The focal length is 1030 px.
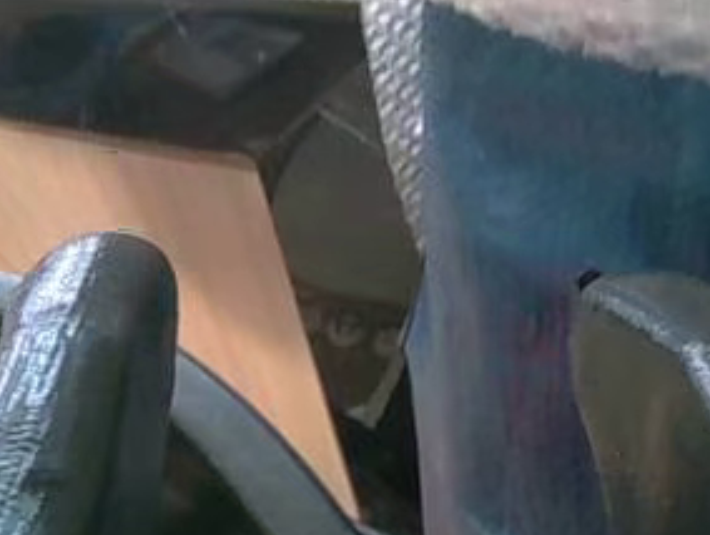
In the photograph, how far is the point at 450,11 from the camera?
0.248m

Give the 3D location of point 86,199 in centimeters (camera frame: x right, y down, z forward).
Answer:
(-14.9, -3.8, 55.8)

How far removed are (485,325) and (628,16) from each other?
13.6 centimetres

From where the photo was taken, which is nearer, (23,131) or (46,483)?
(46,483)

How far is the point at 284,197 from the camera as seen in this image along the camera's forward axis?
1.551 feet

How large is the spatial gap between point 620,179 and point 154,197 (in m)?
0.323

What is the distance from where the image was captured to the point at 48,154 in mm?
551

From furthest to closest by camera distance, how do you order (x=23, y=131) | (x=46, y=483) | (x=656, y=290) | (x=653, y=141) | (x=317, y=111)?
(x=23, y=131) → (x=317, y=111) → (x=653, y=141) → (x=656, y=290) → (x=46, y=483)

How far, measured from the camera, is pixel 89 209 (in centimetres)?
56.4

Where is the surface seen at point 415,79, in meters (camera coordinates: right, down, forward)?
(0.018, -0.058, 0.313)

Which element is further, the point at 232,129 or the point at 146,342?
the point at 232,129

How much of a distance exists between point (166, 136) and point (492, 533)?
0.773 ft

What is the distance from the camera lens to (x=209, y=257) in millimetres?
531

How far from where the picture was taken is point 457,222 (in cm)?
30.5

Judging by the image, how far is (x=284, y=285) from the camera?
518 millimetres

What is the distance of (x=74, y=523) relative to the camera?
6.3cm

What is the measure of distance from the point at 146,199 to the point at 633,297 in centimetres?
45.9

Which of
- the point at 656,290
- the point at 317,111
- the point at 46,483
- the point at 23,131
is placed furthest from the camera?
the point at 23,131

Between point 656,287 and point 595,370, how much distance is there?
0.040 ft

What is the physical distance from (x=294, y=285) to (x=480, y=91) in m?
0.266

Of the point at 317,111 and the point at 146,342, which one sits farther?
the point at 317,111

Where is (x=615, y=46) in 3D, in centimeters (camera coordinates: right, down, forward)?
(5.4, -4.6, 21.3)

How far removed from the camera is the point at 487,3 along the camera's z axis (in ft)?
0.736
